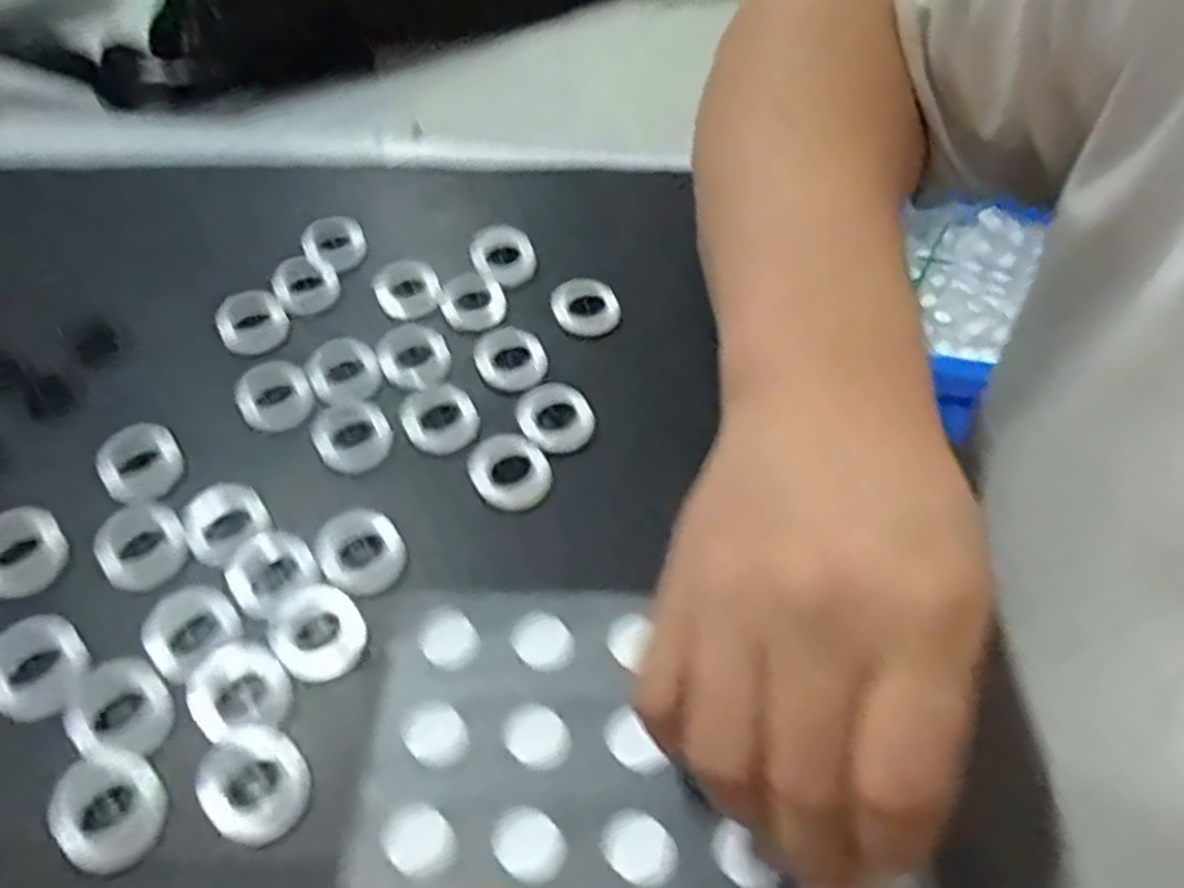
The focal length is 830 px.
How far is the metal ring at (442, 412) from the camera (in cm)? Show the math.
Edges: (406, 434), (475, 406)
Actual size ≈ 3.0 cm
Size in pixels = √((475 − 406)² + (434 − 406)²) = 74 px
Distance = focal length × actual size / size in pixels = 830 × 3.0 / 74 = 33.6 cm
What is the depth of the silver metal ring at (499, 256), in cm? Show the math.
Edges: (470, 256), (536, 256)
Actual size ≈ 3.0 cm
Size in pixels = 536 − 470 = 66 px
Distance = focal length × actual size / size in pixels = 830 × 3.0 / 66 = 37.7 cm
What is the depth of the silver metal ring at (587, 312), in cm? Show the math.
Edges: (551, 308), (620, 308)
Actual size ≈ 3.1 cm
Size in pixels = 620 − 551 = 69 px
Distance = focal length × actual size / size in pixels = 830 × 3.1 / 69 = 37.3 cm
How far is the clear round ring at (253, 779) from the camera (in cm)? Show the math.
Edges: (253, 725), (253, 847)
Actual size ≈ 3.6 cm
Size in pixels = 847 − 725 = 122 px
Distance = focal length × actual size / size in pixels = 830 × 3.6 / 122 = 24.5 cm
